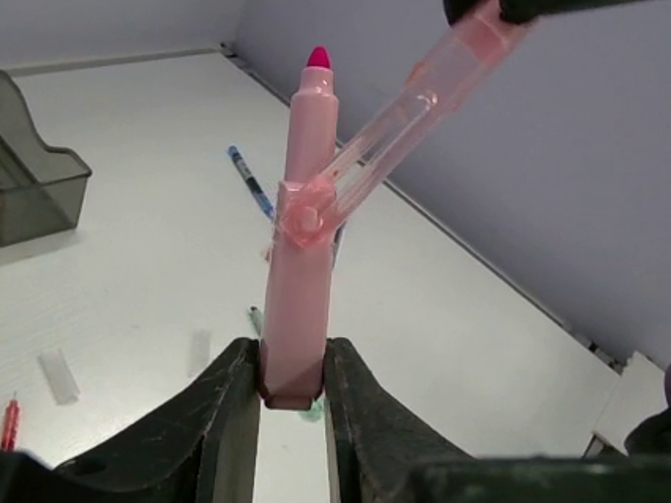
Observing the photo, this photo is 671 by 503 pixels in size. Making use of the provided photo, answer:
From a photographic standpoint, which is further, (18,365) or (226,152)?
(226,152)

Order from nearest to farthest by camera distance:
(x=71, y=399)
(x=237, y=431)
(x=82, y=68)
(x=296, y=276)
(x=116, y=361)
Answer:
(x=237, y=431)
(x=296, y=276)
(x=71, y=399)
(x=116, y=361)
(x=82, y=68)

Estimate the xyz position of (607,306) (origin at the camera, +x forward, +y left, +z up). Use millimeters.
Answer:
(768, -335, -69)

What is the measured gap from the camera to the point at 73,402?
419 millimetres

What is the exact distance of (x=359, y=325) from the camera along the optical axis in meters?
0.601

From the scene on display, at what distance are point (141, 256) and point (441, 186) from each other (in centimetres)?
44.5

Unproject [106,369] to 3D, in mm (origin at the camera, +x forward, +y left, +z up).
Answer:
(450, 171, -88)

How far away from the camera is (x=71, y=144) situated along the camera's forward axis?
62.6 cm

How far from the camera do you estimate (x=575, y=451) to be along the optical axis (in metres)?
0.592

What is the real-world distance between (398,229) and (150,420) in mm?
679

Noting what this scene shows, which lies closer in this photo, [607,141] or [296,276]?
[296,276]

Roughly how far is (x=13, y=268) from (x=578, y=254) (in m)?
0.626

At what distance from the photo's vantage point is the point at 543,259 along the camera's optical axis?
0.796 metres

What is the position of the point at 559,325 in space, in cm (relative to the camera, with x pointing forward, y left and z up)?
(76.9, -27.7, -9.2)

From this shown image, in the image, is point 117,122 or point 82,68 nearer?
point 117,122

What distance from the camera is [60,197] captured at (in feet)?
1.644

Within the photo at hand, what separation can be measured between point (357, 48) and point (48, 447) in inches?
25.78

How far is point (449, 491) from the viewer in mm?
33

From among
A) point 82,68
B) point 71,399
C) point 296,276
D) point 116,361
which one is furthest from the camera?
point 82,68

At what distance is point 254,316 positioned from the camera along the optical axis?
1.814ft

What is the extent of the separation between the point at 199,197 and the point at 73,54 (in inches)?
11.38

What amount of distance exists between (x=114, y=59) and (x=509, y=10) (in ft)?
2.489

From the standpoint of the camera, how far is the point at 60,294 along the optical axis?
484 mm
